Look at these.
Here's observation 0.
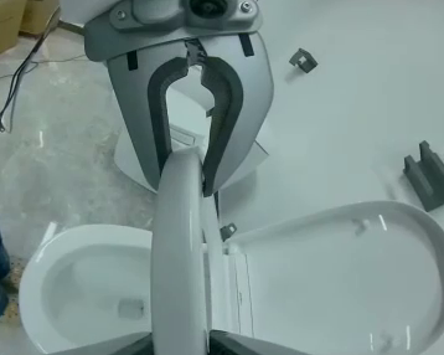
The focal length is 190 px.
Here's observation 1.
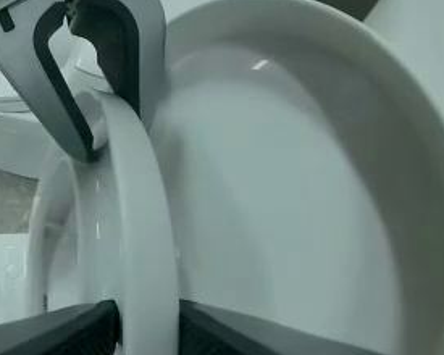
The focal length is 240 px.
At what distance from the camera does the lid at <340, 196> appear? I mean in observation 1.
Approximately 11.7 centimetres.
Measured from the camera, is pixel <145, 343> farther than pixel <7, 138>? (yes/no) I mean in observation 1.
No.
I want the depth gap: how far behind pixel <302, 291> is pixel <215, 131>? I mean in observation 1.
3.6 centimetres, approximately.
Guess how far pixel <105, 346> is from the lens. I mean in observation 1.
Depth: 7.9 centimetres.
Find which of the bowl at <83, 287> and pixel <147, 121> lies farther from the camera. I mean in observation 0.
The bowl at <83, 287> is farther.
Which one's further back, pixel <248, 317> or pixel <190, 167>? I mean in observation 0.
Pixel <248, 317>.
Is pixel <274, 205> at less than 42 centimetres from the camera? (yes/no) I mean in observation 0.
No.
